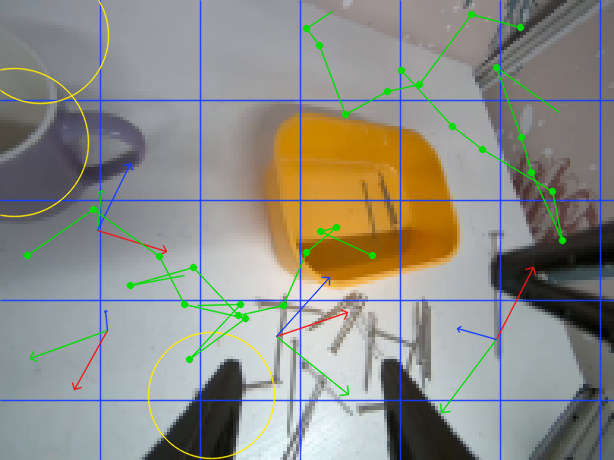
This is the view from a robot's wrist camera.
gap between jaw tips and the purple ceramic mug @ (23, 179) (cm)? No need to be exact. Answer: 17 cm
